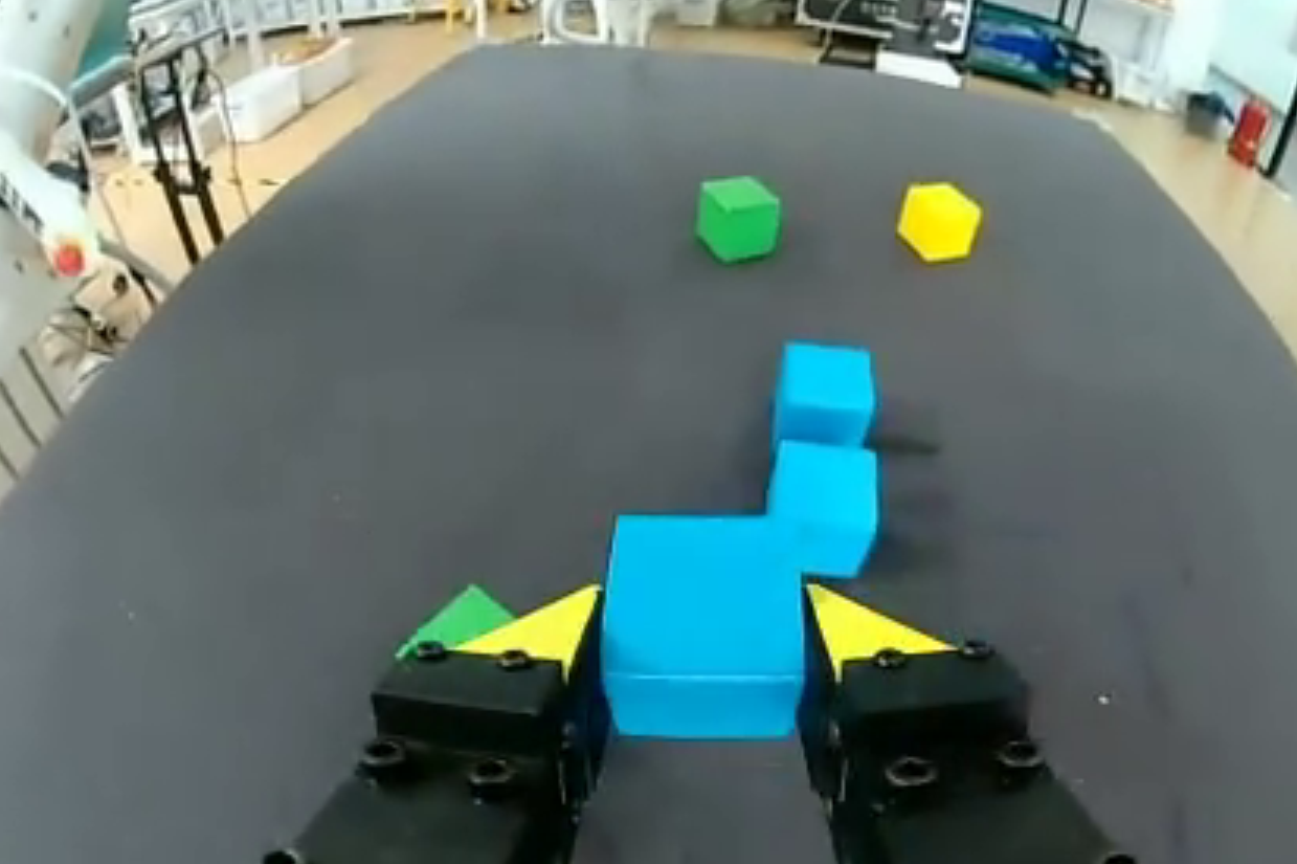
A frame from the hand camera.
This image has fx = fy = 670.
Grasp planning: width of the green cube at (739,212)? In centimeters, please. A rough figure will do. around 4 centimeters
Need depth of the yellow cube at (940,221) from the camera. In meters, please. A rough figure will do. around 0.33 meters
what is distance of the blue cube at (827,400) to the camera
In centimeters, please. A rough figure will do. around 22 centimeters
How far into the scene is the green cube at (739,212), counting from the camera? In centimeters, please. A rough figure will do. around 31 centimeters
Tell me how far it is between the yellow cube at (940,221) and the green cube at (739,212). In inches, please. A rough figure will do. around 4 inches
